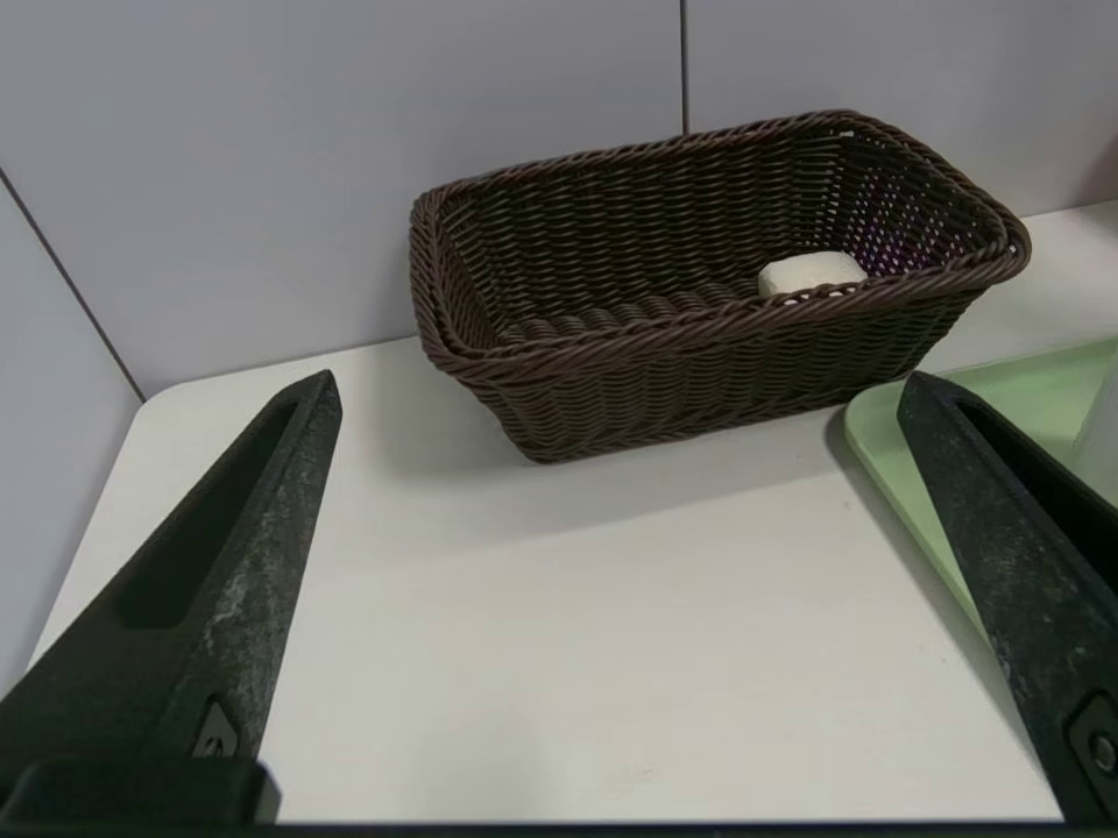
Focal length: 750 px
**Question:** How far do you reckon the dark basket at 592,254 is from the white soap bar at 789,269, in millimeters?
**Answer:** ~126 millimeters

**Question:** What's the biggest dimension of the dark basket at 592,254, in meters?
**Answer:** ~0.292 meters

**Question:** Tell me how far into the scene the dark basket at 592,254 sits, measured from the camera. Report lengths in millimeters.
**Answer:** ~499 millimeters

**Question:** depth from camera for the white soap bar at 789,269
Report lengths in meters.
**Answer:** ~0.461 meters

